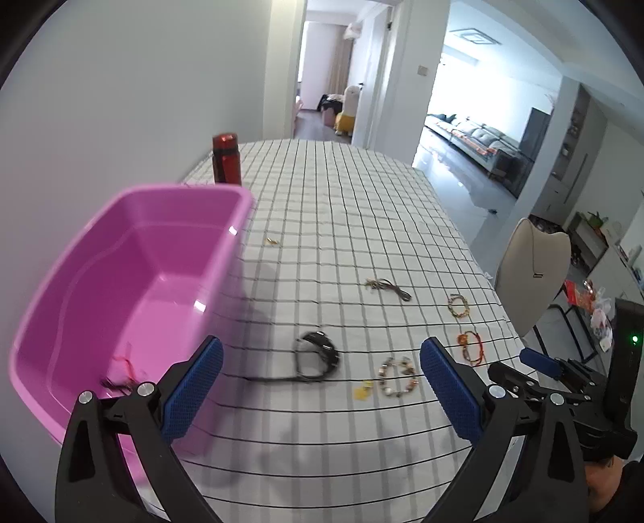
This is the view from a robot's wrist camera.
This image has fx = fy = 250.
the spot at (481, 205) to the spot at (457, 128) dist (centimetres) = 371
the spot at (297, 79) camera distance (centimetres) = 170
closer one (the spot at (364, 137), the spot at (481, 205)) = spot at (364, 137)
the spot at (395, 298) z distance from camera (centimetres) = 45
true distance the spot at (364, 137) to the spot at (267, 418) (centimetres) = 270
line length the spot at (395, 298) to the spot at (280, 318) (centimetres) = 22
